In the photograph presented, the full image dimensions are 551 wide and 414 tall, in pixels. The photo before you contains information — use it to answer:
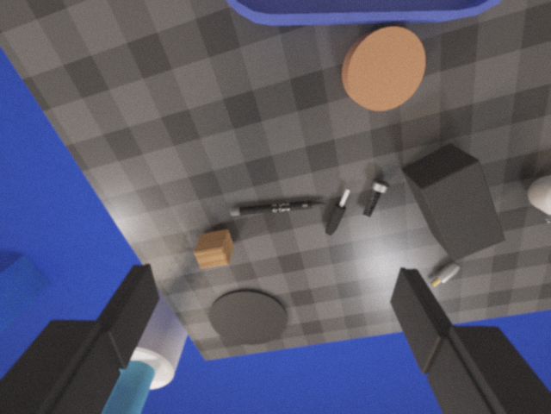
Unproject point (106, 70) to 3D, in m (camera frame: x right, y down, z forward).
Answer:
(-0.124, -0.100, 0.205)

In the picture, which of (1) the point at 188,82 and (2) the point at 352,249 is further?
(2) the point at 352,249

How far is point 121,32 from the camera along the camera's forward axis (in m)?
0.193

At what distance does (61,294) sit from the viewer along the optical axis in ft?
3.885

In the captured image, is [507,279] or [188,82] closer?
[188,82]

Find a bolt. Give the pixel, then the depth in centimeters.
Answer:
(374, 195), 23.8 centimeters

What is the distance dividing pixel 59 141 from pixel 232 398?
4.946ft

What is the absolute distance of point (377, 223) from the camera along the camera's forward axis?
264mm

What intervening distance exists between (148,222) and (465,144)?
0.287 metres

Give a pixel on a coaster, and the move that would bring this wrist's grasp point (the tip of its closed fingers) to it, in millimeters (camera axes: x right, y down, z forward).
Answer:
[248,316], offset (-32, 95, 203)

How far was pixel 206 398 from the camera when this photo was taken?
1.566 m

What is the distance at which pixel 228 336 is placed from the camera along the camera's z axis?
0.345m

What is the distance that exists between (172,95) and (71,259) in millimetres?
1165

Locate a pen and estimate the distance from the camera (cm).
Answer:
[275, 208], 25.0 cm

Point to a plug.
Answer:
(337, 214)

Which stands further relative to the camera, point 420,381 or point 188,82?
point 420,381

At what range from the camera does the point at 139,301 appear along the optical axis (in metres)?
0.110

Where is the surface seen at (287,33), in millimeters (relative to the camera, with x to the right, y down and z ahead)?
(8, -119, 191)

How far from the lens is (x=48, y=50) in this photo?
199mm

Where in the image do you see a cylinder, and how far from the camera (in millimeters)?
(384,68), 181 millimeters

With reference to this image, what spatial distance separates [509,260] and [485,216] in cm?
11.5

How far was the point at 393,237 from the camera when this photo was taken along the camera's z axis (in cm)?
27.1

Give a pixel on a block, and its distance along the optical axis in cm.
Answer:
(455, 201), 20.6 cm
